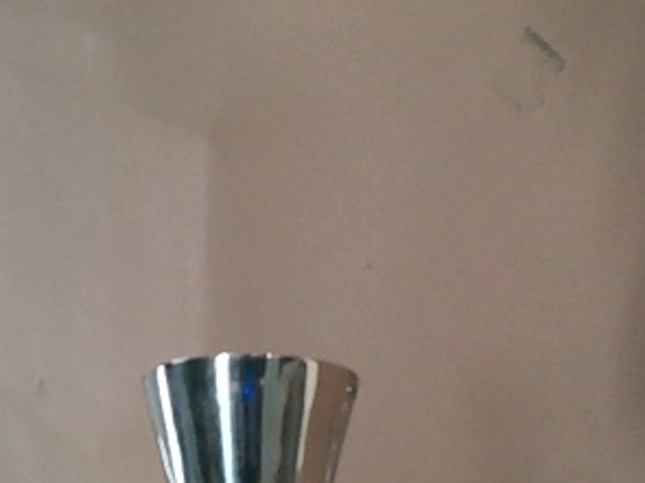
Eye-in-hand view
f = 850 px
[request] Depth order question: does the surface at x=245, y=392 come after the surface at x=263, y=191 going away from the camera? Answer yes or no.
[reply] No
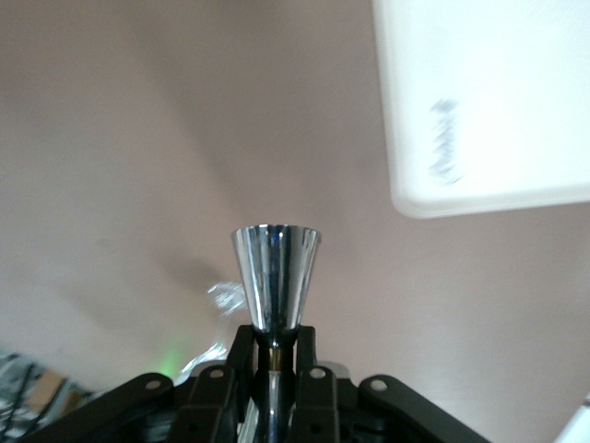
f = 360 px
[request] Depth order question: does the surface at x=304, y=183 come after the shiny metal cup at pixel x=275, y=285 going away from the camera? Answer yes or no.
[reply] Yes
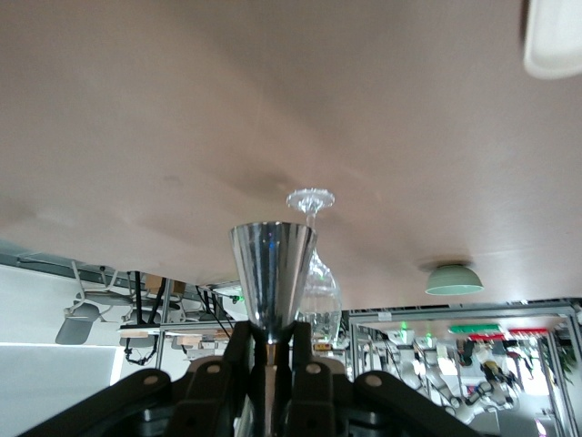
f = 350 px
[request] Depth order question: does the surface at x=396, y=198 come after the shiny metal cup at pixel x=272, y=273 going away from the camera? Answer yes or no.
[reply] Yes
